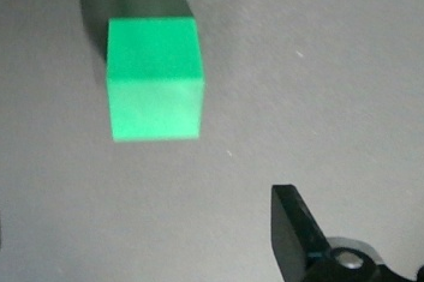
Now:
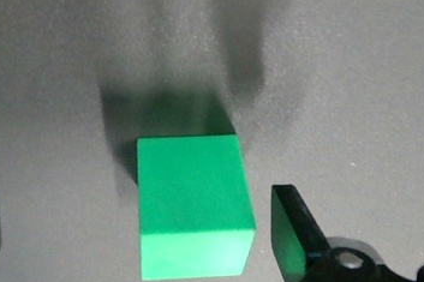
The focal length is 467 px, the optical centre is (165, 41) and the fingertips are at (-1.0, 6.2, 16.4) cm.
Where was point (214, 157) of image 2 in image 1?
[173, 34]
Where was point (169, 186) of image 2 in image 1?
[134, 52]
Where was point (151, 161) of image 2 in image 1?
[120, 35]
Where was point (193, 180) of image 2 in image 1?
[155, 49]
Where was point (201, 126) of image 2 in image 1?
[161, 6]
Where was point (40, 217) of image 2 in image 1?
[29, 108]
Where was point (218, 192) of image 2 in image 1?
[175, 59]
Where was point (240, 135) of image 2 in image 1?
[196, 16]
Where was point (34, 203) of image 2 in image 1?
[24, 93]
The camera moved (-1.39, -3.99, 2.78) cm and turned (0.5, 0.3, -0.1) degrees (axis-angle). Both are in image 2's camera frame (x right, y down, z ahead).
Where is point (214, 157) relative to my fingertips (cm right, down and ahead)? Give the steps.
Same point in image 1: (173, 34)
Lens distortion: small
With the camera's turn undone = (173, 34) rotated by (-0.5, -0.3, 0.1) degrees = (171, 38)
Parallax in y = 38 - 157 = -119 px
Pixels from centre = 38 - 41 = -3 px
Depth = (focal length * move down - pixels from centre * move ahead) / parallax = (467 * (-3.99) - (-3) * 2.78) / (-119) = (-1863.33 - (-8.34)) / (-119) = -1854.99 / (-119) = 15.6 cm
Right of the camera = (x - centre x) * depth / focal length = (214 - 165) * 15.6 / 467 = 1.6 cm
Down from the camera = (y - centre y) * depth / focal length = (157 - 41) * 15.6 / 467 = 3.9 cm
From the fingertips = (right, down, depth) - fingertips = (1.6, 3.9, 15.6) - (-1.0, 6.2, 16.4) = (2.6, -2.3, -0.8) cm
Between the fingers? no
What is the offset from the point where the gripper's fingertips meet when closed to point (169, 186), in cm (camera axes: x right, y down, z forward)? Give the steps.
Same point in image 1: (134, 52)
Lens distortion: small
With the camera's turn undone = (134, 52) rotated by (-0.5, -0.3, 0.1) degrees = (132, 56)
Parallax in y = 56 - 186 = -130 px
Pixels from centre = 56 - 41 = 15 px
Depth = (focal length * move down - pixels from centre * move ahead) / parallax = (467 * (-3.99) - 15 * 2.78) / (-130) = (-1863.33 - 41.7) / (-130) = -1905.03 / (-130) = 14.7 cm
Right of the camera = (x - centre x) * depth / focal length = (169 - 165) * 14.7 / 467 = 0.1 cm
Down from the camera = (y - centre y) * depth / focal length = (186 - 41) * 14.7 / 467 = 4.6 cm
From the fingertips = (right, down, depth) - fingertips = (0.1, 4.6, 14.7) - (-1.0, 6.2, 16.4) = (1.1, -1.6, -1.7) cm
Between the fingers? maybe
